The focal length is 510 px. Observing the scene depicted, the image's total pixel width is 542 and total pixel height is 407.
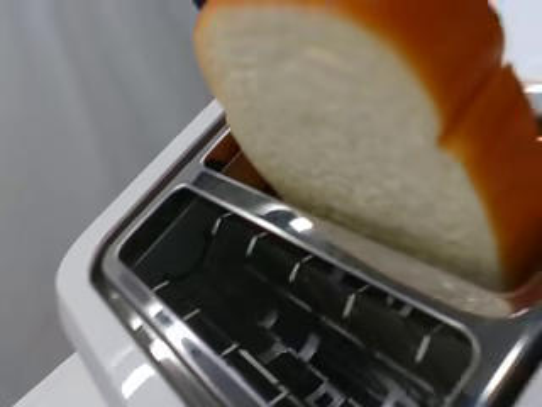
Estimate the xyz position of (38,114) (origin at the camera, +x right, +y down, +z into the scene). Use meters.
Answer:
(-0.465, -0.176, 1.026)

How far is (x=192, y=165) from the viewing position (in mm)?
213

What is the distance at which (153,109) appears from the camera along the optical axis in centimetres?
116.1

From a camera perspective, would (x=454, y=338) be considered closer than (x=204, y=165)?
Yes

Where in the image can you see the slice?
(356,143)

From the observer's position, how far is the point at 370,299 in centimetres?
14.3

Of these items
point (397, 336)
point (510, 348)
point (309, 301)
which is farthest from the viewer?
point (309, 301)

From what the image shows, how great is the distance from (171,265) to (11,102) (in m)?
0.940

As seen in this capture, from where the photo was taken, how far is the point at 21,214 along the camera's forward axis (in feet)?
3.449

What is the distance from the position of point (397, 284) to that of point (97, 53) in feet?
3.499

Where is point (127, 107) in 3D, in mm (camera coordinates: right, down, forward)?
(-317, -209, 1125)

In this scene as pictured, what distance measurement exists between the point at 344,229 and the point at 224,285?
0.078 m

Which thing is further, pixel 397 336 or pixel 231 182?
pixel 231 182

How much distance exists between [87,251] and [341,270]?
0.110 meters

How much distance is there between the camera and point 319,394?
0.187m

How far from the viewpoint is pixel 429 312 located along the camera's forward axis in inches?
4.75

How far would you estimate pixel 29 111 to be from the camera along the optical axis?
3.334 feet

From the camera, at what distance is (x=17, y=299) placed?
3.546ft
